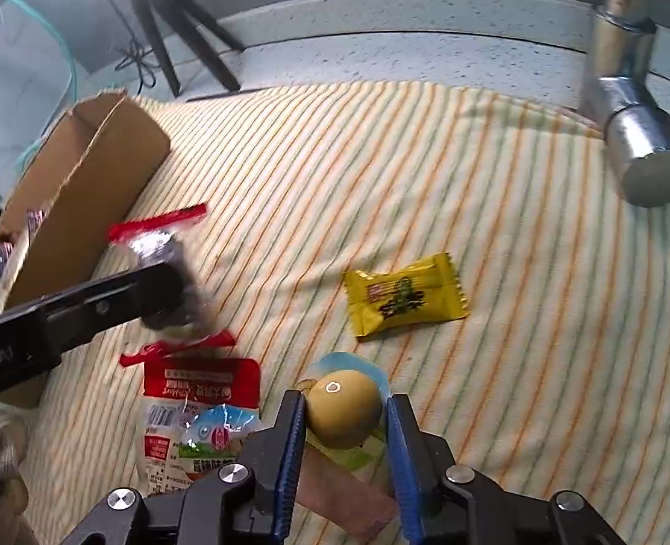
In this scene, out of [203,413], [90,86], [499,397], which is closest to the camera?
[499,397]

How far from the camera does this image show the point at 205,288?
0.194m

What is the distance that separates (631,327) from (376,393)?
10.9 centimetres

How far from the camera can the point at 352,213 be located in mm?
181

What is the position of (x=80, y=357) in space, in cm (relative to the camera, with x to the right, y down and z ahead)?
(-18.3, 5.6, 21.5)

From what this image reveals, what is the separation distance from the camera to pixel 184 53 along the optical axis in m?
0.436

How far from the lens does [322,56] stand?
32.6cm

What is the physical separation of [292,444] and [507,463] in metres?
0.082

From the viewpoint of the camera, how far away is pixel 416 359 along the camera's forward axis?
0.142 meters

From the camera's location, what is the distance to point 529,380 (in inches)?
4.84

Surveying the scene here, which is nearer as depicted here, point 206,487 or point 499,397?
point 206,487

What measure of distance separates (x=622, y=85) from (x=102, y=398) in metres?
0.343

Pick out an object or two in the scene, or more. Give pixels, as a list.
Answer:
- blue-backed packet (368, 367)

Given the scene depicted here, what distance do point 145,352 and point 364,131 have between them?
17.3 cm

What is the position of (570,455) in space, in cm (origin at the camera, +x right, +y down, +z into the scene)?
(8.8, 6.6, 10.5)

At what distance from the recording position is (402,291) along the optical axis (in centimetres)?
14.6

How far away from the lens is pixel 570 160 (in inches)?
6.05

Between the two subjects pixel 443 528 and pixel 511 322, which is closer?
pixel 443 528
